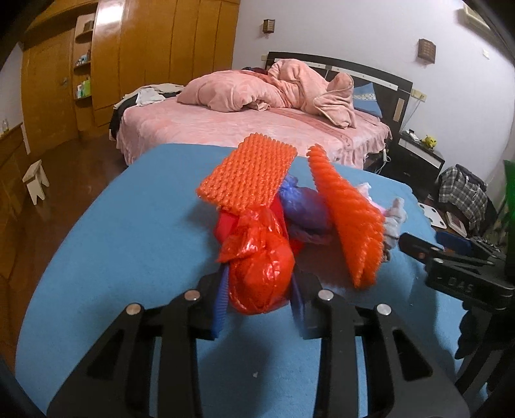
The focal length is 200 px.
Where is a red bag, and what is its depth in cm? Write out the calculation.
Pixel: (258, 251)
Edge pixels: (229, 268), (291, 250)
Size in the image = sqrt((291 - 229)^2 + (268 - 250)^2) = 65 px
True size ≈ 3.4 cm
Depth = focal length * true size / size in the image = 200 * 3.4 / 65 = 10.5 cm
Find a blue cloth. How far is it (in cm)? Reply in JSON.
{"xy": [144, 243], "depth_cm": 18.5}
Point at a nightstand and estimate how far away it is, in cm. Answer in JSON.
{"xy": [415, 166], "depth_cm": 132.0}
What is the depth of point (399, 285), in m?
0.17
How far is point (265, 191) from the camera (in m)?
0.17
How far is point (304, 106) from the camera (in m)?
1.03
